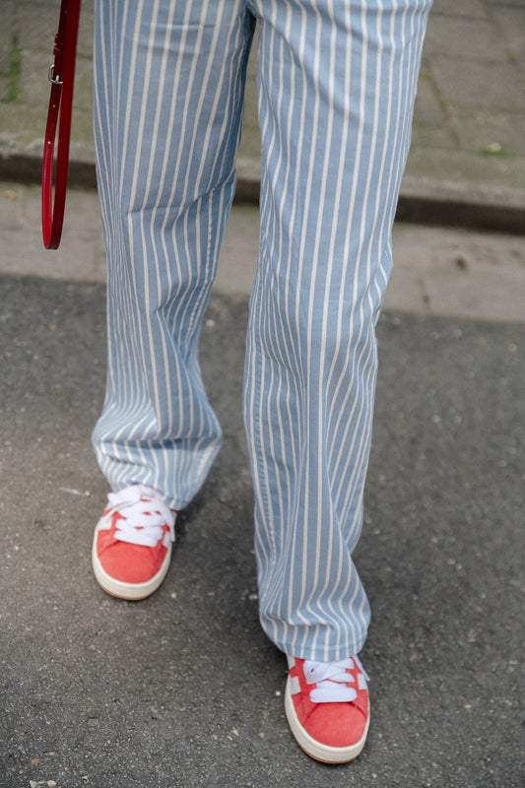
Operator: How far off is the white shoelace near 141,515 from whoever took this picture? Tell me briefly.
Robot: About 162 centimeters from the camera.
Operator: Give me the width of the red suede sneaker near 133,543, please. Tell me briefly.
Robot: About 10 centimeters, judging by the image.
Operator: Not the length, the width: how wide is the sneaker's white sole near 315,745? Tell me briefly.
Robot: About 10 centimeters across.
